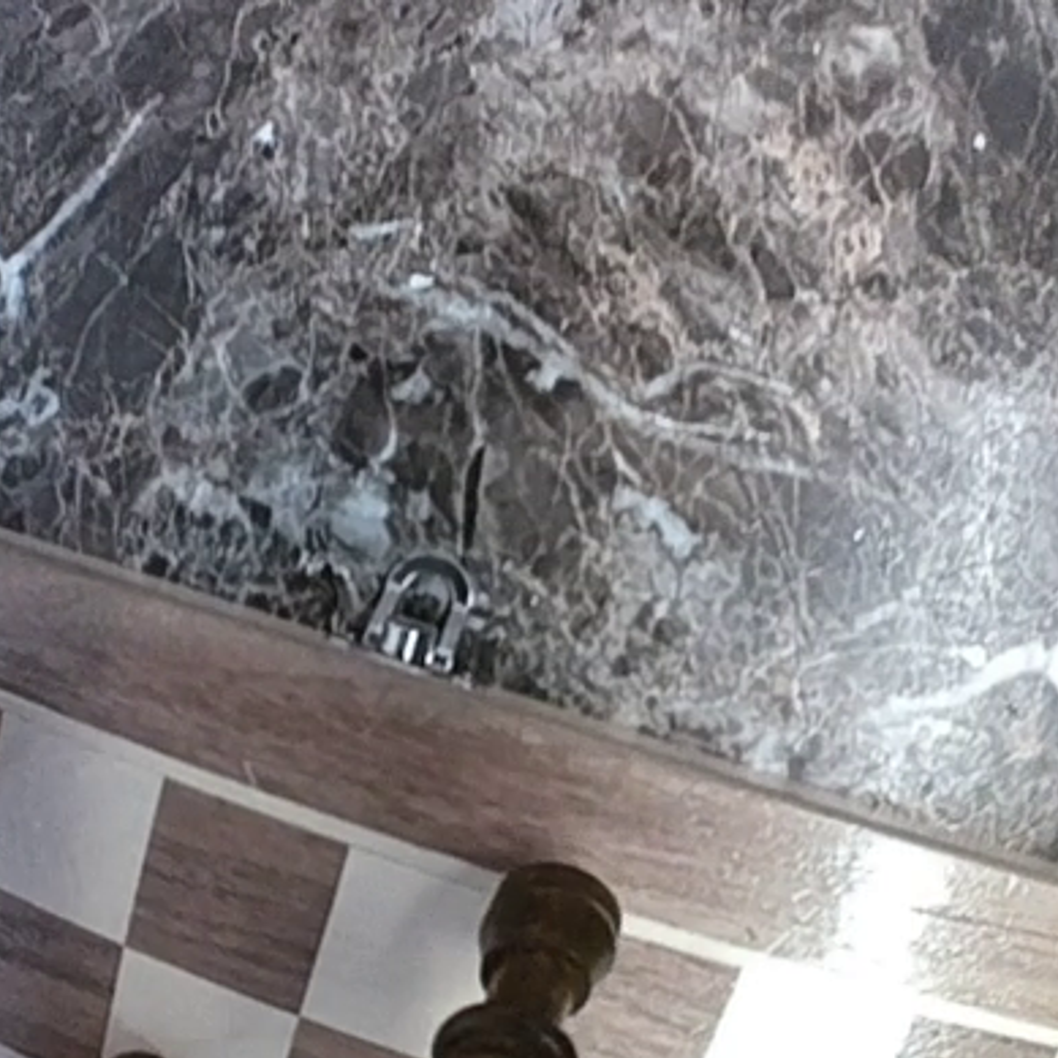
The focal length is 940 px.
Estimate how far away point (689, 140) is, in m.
0.15
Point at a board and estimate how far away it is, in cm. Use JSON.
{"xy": [213, 841], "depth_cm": 13.7}
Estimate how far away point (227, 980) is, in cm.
13.8
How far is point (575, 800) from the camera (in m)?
0.13
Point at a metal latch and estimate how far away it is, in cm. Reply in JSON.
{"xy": [425, 610], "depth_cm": 15.6}
